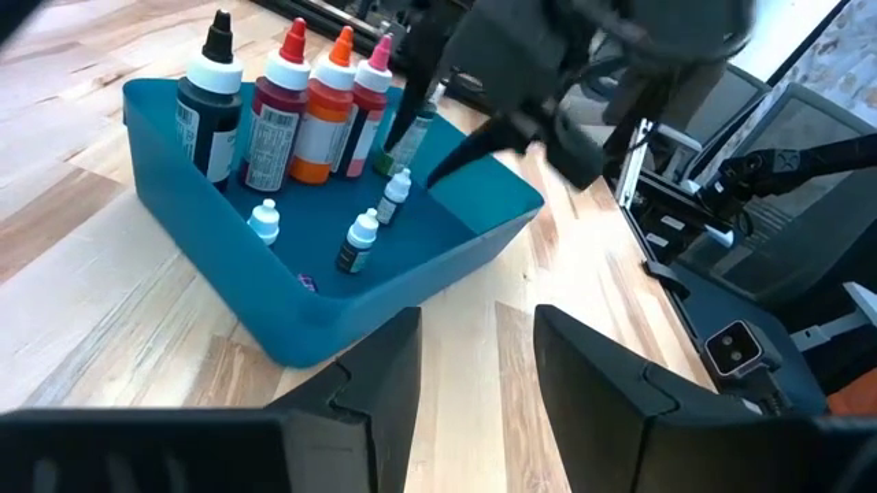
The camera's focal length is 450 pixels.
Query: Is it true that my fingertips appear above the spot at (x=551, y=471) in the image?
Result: yes
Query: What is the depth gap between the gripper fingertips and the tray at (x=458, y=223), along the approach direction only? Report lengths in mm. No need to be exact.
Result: 312 mm
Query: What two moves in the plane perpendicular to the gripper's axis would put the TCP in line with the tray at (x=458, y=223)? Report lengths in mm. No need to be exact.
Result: right 4 mm, down 65 mm
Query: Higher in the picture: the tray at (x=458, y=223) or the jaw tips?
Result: the tray at (x=458, y=223)
